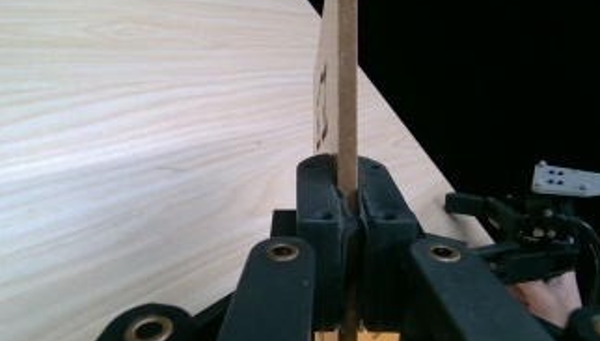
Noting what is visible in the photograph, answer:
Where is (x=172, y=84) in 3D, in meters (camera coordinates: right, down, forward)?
(-0.107, -0.072, 0.338)

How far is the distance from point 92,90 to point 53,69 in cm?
2.8

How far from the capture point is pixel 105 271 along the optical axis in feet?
0.739

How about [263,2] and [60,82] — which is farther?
[263,2]

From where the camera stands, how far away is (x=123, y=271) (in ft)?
0.757

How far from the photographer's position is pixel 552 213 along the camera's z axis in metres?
0.341

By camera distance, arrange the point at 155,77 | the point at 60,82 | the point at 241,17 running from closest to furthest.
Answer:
the point at 60,82 → the point at 155,77 → the point at 241,17

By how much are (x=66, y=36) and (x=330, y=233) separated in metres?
0.309

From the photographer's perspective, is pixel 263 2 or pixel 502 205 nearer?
pixel 502 205

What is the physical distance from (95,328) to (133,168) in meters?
0.105

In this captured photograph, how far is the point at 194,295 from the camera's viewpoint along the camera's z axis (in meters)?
0.246

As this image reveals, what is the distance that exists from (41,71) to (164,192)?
0.118 meters

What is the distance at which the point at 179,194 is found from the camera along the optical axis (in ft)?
0.922

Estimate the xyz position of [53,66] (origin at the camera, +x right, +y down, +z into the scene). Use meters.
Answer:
(-0.172, -0.073, 0.282)

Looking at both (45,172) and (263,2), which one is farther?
(263,2)

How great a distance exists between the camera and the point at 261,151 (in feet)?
1.156

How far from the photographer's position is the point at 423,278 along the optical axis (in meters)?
0.067

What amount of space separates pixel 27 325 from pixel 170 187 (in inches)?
4.52

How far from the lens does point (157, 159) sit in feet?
0.942

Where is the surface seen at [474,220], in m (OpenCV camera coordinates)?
(0.215, 0.062, 0.495)

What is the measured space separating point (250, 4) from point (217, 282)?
35.7cm

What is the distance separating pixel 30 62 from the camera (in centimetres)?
27.4

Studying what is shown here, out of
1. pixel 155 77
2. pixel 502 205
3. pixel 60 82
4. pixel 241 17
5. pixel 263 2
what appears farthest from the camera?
pixel 263 2
